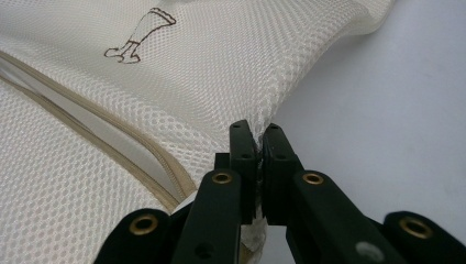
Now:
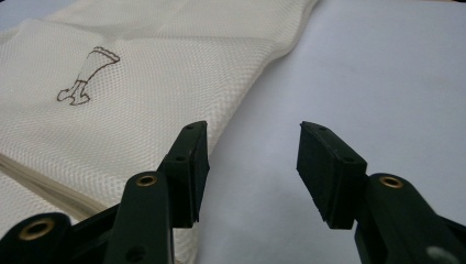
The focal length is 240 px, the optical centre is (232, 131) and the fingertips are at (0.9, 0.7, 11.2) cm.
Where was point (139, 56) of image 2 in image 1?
[197, 20]
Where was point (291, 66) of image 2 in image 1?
[369, 56]
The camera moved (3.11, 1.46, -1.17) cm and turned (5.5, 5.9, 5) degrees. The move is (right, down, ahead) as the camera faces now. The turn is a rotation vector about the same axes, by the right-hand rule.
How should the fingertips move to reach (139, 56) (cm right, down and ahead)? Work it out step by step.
Same point in image 1: (197, 20)
Lens distortion: small
With the camera's turn undone = (197, 20) rotated by (-5.5, -5.9, -5) degrees = (165, 49)
Disparity in x = 165 - 139 = 26 px
Pixels from centre = 165 - 232 = -67 px
Depth = (focal length * move right - pixels from centre * move ahead) / disparity = (240 * 3.11 - (-67) * (-1.17)) / 26 = (746.4 - 78.39) / 26 = 668.01 / 26 = 25.7 cm
Right of the camera ~ -10.1 cm
Down from the camera ~ -8.1 cm
Offset = (right, down, depth) - fingertips = (-10.1, -8.1, 25.7) - (0.9, 0.7, 11.2) = (-11.0, -8.8, 14.5) cm
If I closed now, would that point be between the fingertips? no
